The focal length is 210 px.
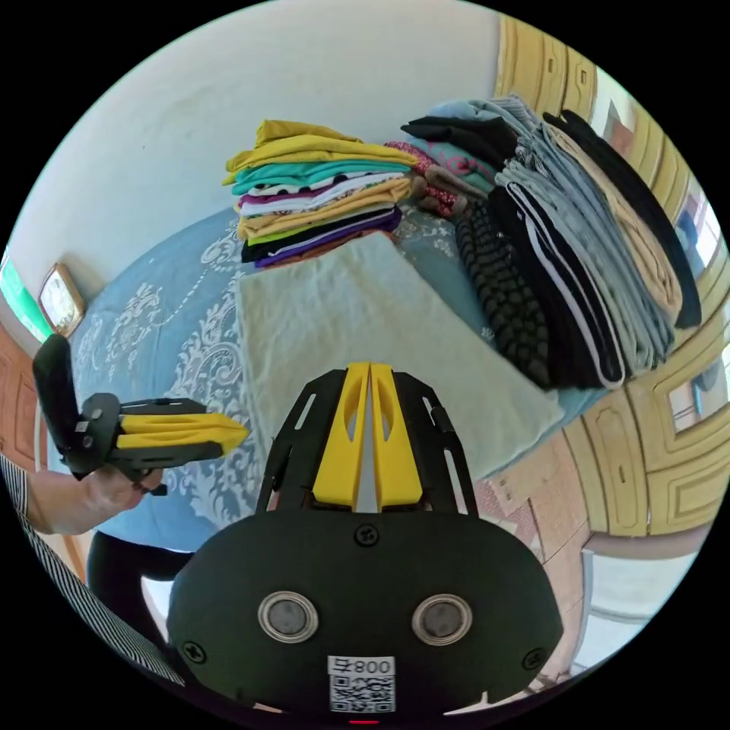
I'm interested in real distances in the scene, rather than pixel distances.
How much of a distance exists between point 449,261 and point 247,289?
1.402 ft

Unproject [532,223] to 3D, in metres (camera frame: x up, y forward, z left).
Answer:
(0.252, 0.240, -0.281)

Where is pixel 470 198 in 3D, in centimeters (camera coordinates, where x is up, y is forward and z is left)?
(49.1, 44.0, -29.1)

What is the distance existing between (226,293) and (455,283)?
21.19 inches

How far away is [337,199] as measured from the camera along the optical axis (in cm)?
36.1

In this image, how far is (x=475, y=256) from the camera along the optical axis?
37.8 cm

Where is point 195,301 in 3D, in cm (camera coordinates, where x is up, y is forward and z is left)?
(20.2, 47.4, 49.7)

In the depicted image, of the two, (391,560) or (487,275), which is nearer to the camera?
(391,560)

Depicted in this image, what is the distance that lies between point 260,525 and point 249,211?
1.760 feet

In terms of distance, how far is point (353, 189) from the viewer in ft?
1.140

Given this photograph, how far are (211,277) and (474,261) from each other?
0.681m

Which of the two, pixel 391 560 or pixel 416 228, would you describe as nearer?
pixel 391 560

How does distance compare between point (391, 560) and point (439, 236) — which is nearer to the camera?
point (391, 560)

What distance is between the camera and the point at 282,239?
0.417 metres

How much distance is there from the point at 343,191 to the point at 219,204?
26.34 inches

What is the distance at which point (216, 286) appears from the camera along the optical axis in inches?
18.31

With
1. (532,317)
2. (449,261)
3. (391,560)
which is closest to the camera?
(391,560)

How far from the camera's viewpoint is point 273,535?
43 mm

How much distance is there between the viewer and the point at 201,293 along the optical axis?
473 mm

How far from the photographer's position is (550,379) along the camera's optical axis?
0.863ft

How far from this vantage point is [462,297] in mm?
374

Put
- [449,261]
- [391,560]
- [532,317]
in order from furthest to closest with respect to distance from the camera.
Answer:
1. [449,261]
2. [532,317]
3. [391,560]

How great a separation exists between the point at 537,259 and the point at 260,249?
22.63 inches
